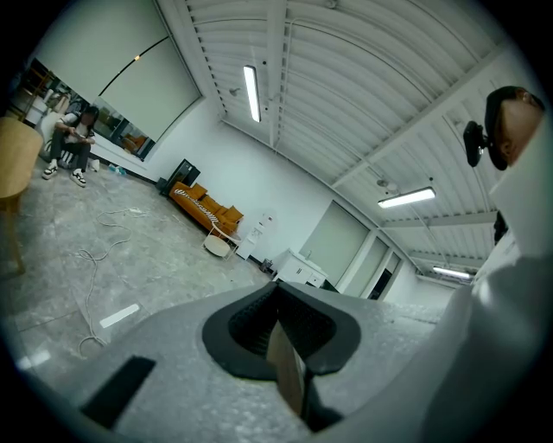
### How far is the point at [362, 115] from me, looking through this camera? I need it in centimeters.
135.5 centimeters.

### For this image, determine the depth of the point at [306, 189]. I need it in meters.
3.396 meters, roughly.

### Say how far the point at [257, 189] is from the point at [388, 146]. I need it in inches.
About 112.9 inches.

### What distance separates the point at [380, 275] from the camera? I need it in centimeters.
The point at [380, 275] sits about 330.2 centimeters away.

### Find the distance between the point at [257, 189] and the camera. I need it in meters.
About 3.332 meters from the camera.

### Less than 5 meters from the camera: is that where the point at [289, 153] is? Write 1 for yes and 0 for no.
1

